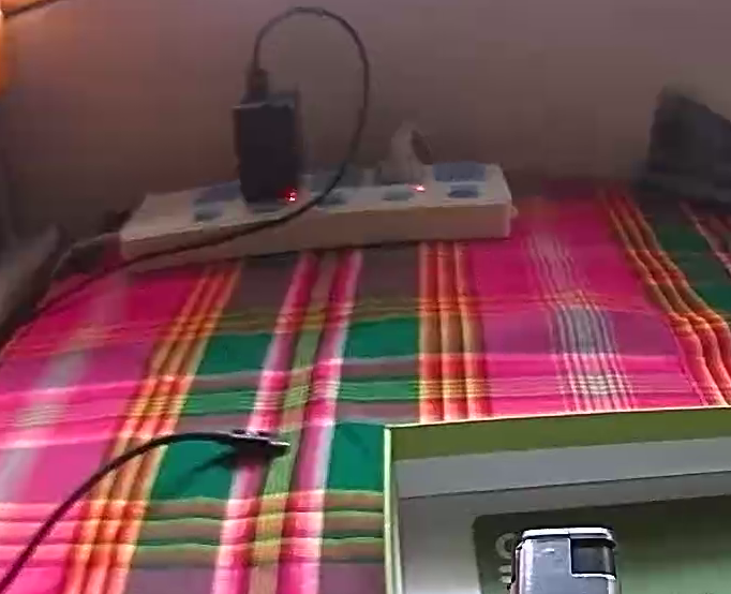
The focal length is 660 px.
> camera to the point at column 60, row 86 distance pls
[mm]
Relative to the camera, the point at column 60, row 86 sits at a depth of 490 mm.
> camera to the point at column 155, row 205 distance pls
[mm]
Relative to the camera, the point at column 155, row 205 sits at a depth of 465 mm.
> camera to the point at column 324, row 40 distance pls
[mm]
Relative to the camera, the point at column 324, row 40 sits at a depth of 475 mm.
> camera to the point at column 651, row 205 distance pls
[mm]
Relative to the camera, the point at column 651, row 205 sits at a depth of 465 mm.
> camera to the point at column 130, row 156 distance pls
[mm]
Relative to the camera, the point at column 130, row 156 sits at a depth of 519 mm.
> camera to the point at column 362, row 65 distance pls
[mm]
Relative to the camera, the point at column 362, row 65 sits at a depth of 481 mm.
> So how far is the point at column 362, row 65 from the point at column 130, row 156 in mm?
As the crow flies, the point at column 362, row 65 to the point at column 130, row 156 is 196 mm.
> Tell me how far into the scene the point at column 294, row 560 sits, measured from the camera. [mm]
The point at column 294, row 560 appears at a camera distance of 216 mm.
